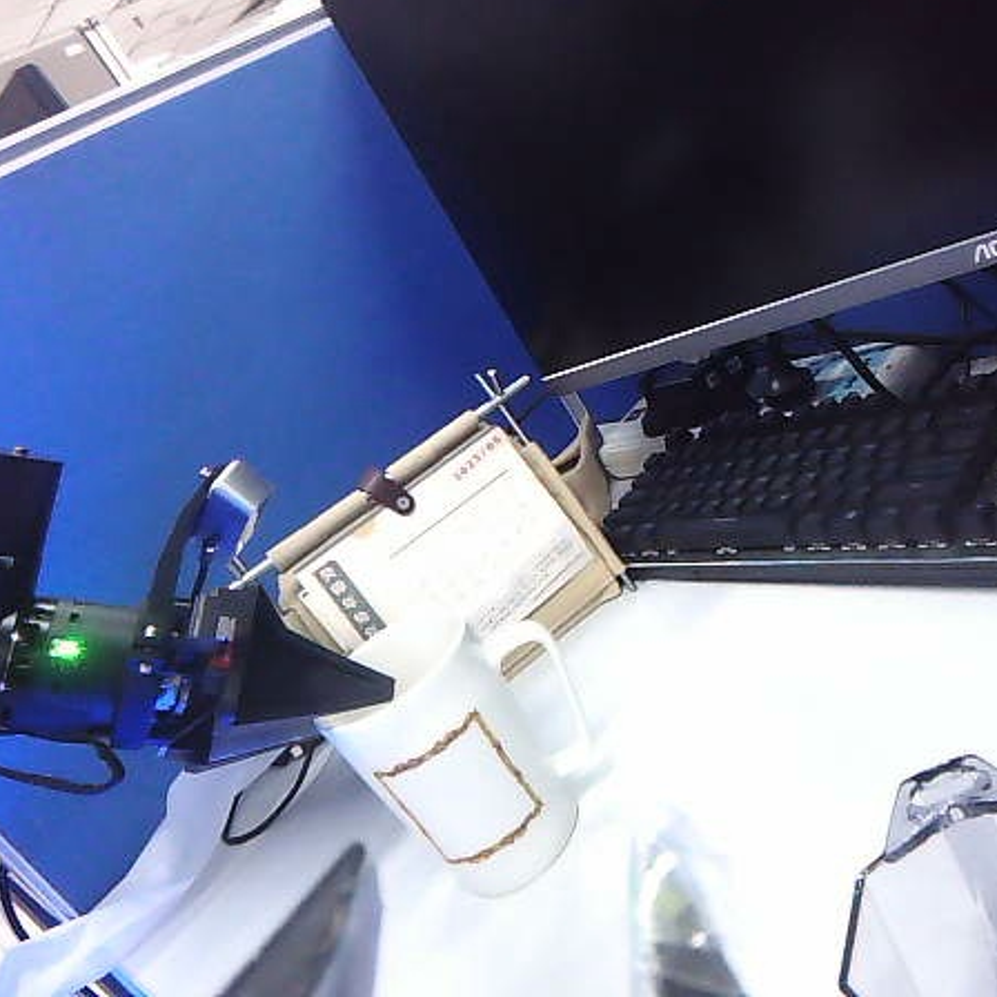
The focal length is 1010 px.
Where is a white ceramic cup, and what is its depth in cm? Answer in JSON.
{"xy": [448, 753], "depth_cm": 45.7}
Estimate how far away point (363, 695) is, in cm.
46.4
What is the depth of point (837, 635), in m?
0.531
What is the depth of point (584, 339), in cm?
65.5
